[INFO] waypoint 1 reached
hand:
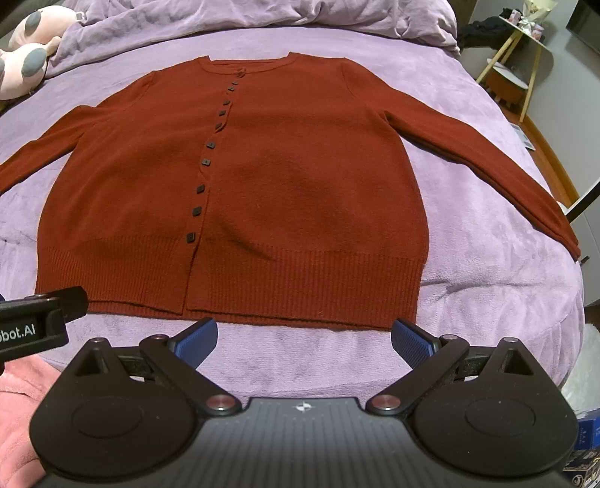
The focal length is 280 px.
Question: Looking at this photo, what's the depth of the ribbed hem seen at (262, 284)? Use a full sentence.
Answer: The camera is separated from the ribbed hem seen at (262, 284) by 24.5 cm.

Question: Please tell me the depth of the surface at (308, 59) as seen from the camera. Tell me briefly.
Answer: The depth of the surface at (308, 59) is 44.5 cm.

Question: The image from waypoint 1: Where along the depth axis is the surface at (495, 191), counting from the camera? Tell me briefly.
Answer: The depth at the surface at (495, 191) is 32.3 cm.

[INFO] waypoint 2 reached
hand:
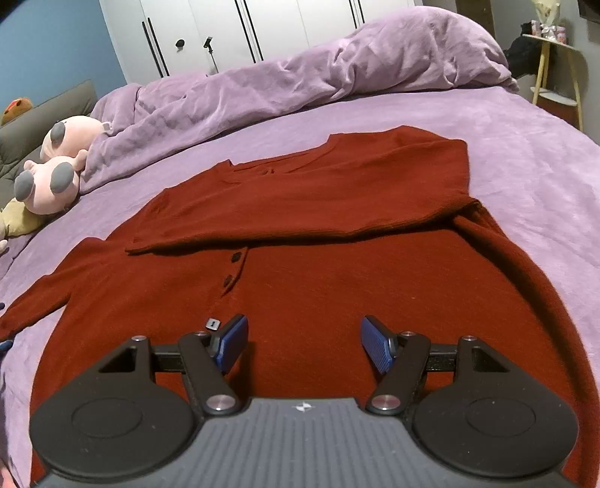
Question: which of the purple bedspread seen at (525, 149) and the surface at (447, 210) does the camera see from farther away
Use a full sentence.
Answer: Of the purple bedspread seen at (525, 149) and the surface at (447, 210), the one farther from the camera is the purple bedspread seen at (525, 149).

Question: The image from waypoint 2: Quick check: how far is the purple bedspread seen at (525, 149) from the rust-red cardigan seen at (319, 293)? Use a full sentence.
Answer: The actual distance between the purple bedspread seen at (525, 149) and the rust-red cardigan seen at (319, 293) is close to 35.1 cm.

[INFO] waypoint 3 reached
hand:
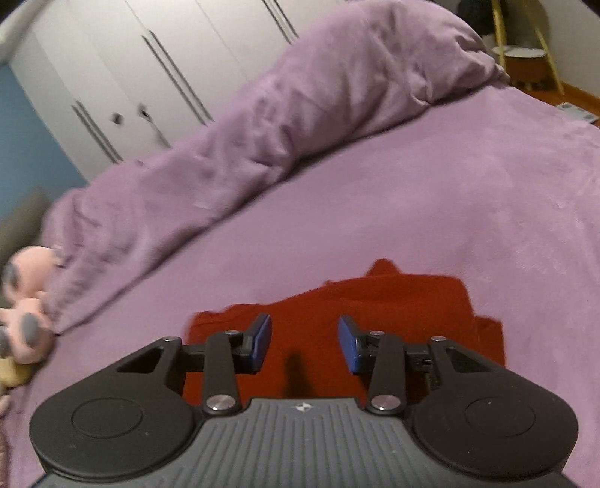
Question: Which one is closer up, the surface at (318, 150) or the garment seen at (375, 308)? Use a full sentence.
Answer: Between the surface at (318, 150) and the garment seen at (375, 308), the one closer to the camera is the garment seen at (375, 308).

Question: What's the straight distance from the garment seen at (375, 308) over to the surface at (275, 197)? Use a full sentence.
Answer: The segment joining the garment seen at (375, 308) and the surface at (275, 197) has a length of 32.0 cm.

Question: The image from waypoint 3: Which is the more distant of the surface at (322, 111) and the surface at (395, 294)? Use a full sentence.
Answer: Between the surface at (322, 111) and the surface at (395, 294), the more distant from the lens is the surface at (322, 111).

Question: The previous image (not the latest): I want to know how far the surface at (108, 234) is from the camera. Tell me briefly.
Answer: The surface at (108, 234) is at a depth of 41.8 cm.

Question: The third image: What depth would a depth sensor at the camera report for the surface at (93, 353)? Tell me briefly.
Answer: The depth at the surface at (93, 353) is 43.9 cm.

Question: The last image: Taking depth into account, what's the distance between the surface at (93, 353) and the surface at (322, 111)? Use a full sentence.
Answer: The surface at (93, 353) and the surface at (322, 111) sit about 64.3 cm from each other.

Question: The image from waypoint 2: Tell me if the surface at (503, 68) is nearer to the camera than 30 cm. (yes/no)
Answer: No.

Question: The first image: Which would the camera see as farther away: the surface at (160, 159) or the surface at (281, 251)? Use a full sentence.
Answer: Between the surface at (281, 251) and the surface at (160, 159), the one that lies farther from the camera is the surface at (160, 159).

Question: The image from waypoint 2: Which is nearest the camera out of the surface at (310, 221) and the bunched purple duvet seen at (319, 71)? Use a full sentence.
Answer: The nearer to the camera, of the surface at (310, 221) and the bunched purple duvet seen at (319, 71), is the surface at (310, 221).

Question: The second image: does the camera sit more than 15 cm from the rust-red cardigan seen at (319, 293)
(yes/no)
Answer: Yes.

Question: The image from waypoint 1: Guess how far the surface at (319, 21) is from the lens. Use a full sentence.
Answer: Looking through the camera, the surface at (319, 21) is about 57.7 cm away.

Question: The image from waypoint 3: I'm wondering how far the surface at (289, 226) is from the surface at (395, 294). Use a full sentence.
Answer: Taking depth into account, the surface at (395, 294) and the surface at (289, 226) are 22.6 cm apart.

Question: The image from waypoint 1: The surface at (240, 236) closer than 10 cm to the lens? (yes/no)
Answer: No.

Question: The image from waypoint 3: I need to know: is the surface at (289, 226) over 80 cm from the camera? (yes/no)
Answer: No.

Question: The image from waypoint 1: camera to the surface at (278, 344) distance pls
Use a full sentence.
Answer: From the look of it, the surface at (278, 344) is 22.9 cm from the camera.

